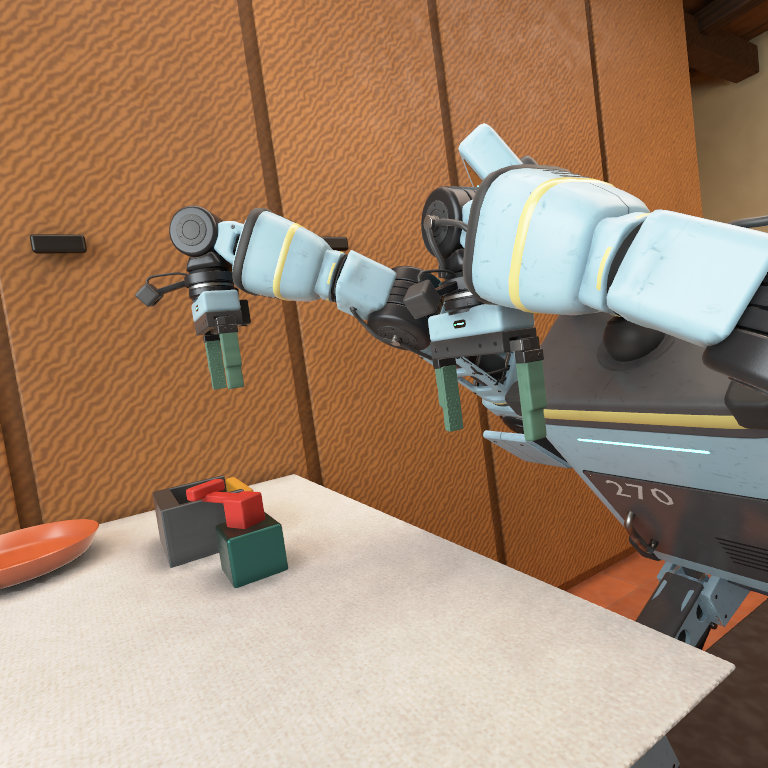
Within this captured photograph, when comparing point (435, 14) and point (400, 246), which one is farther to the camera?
point (435, 14)

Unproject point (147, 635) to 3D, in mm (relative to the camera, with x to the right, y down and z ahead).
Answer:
(-282, 300, 565)

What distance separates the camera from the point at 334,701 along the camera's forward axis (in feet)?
1.35

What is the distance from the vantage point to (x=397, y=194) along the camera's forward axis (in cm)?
149.6

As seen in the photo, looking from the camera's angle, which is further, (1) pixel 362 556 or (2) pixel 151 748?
(1) pixel 362 556

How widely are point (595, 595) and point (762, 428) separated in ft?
5.44

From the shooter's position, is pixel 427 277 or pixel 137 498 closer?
pixel 427 277

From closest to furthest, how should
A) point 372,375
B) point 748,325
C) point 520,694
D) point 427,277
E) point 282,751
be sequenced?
point 748,325, point 282,751, point 520,694, point 427,277, point 372,375

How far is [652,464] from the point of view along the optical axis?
0.62 metres

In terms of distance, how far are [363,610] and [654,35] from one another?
9.386 ft

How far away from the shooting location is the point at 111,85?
110.2cm

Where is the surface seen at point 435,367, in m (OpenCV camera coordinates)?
(0.059, -0.019, 0.545)

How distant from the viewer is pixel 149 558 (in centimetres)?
81.8

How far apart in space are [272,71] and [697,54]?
3290 millimetres

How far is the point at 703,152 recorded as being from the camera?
3892mm

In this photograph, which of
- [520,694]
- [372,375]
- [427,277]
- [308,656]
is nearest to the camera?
[520,694]

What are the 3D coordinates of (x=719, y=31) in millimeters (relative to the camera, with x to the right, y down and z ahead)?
(2267, -2382, 3203)

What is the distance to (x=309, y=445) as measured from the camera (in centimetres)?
135.5

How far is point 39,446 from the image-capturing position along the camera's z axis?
3.354 ft

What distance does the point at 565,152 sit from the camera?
190.5 cm

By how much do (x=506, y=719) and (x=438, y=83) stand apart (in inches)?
70.38

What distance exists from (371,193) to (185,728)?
1369 millimetres

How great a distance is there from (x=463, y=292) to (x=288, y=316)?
3.073ft
